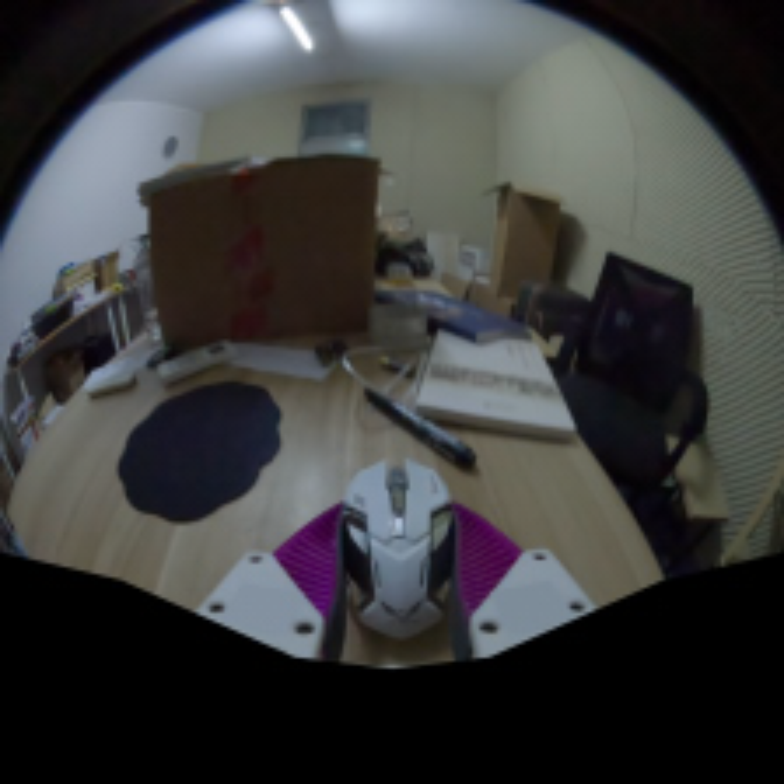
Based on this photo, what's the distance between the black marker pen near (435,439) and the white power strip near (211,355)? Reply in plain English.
The 3D distance between the black marker pen near (435,439) and the white power strip near (211,355) comes to 14.0 in.

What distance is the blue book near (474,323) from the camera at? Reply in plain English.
From the lens, the blue book near (474,323) is about 19.9 in away.

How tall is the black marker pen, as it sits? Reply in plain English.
The black marker pen stands 0.6 in high.

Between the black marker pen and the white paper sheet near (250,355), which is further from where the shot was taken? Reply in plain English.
When the white paper sheet near (250,355) and the black marker pen are compared by camera distance, the farther is the white paper sheet.

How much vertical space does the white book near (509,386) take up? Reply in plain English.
As it sits, the white book near (509,386) is 0.7 in tall.

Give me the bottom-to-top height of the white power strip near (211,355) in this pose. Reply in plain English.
As it sits, the white power strip near (211,355) is 0.7 in tall.

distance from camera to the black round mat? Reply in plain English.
The black round mat appears at a camera distance of 9.9 in.

